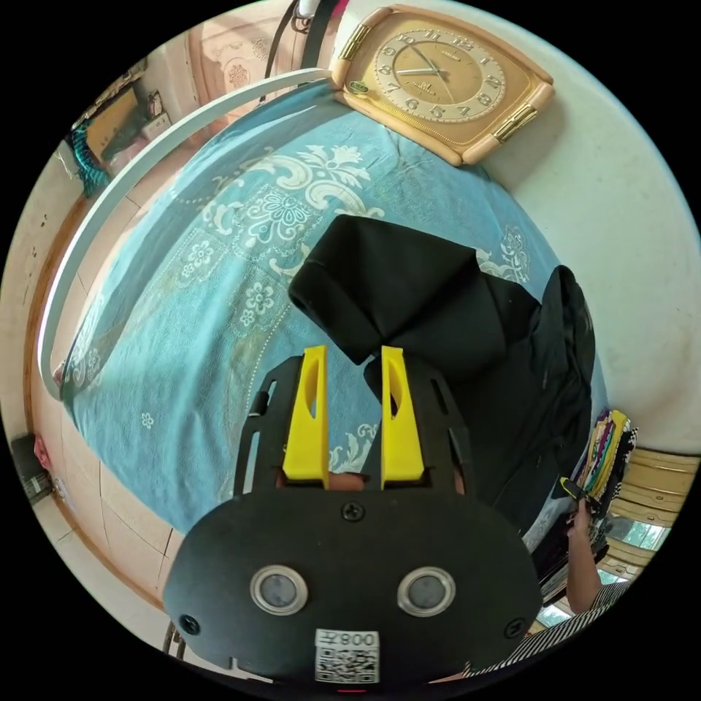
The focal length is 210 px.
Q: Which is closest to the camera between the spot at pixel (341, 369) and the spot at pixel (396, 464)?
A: The spot at pixel (396, 464)
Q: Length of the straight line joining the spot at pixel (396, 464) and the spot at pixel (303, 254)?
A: 10.8 inches
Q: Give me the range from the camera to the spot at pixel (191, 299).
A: 8.7 inches
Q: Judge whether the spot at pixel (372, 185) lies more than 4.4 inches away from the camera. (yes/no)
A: Yes
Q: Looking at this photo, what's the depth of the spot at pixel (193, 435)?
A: 8.6 inches
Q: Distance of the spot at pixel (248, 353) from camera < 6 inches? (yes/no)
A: No
